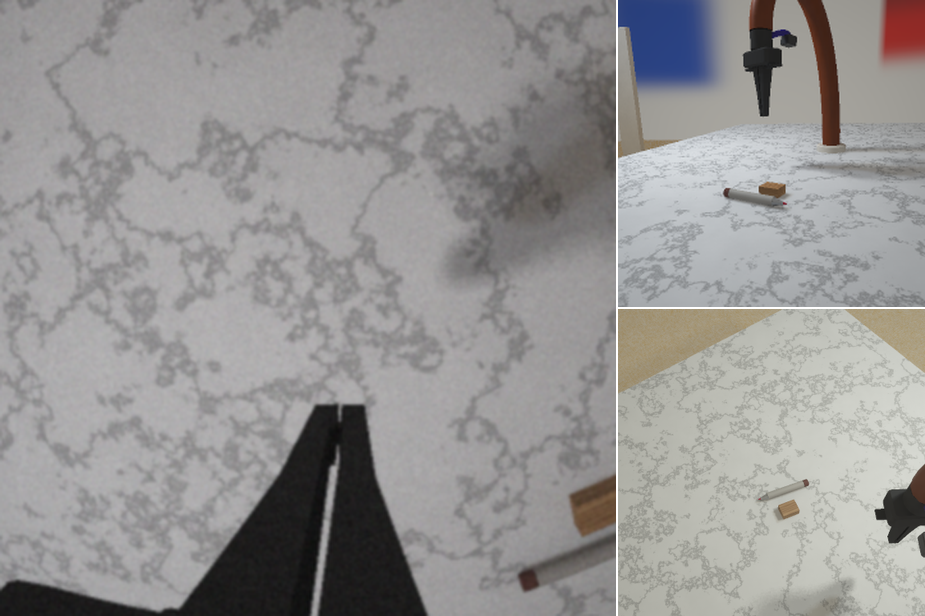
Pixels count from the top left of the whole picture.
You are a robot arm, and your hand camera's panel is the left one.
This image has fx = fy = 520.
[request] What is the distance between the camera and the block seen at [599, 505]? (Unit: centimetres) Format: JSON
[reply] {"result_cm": 29.3}
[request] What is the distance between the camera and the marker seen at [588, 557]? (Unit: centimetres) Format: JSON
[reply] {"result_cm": 30.7}
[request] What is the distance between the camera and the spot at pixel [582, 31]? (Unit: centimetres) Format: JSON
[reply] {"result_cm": 24.6}
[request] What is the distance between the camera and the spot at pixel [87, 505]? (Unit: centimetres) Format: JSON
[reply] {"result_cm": 35.3}
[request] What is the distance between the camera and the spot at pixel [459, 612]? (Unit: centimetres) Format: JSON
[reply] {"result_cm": 34.2}
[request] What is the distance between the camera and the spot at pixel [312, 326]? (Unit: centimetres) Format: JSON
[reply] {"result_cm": 30.3}
